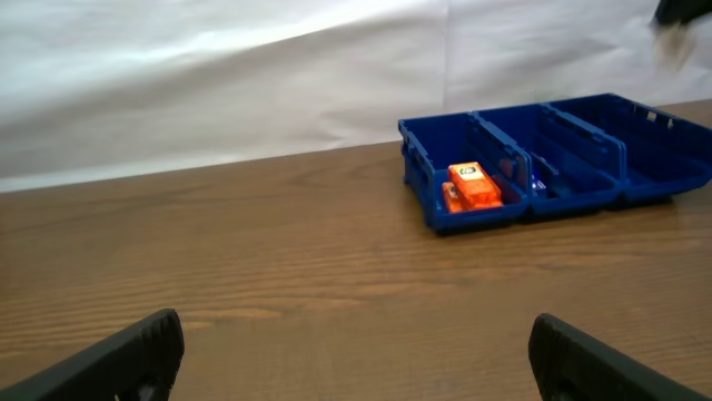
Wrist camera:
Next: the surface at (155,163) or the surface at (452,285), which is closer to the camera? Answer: the surface at (452,285)
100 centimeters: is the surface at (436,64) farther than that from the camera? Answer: no
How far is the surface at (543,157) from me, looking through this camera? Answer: 47.3 centimeters
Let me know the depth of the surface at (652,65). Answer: 59.5 centimeters
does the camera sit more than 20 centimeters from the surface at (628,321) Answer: yes
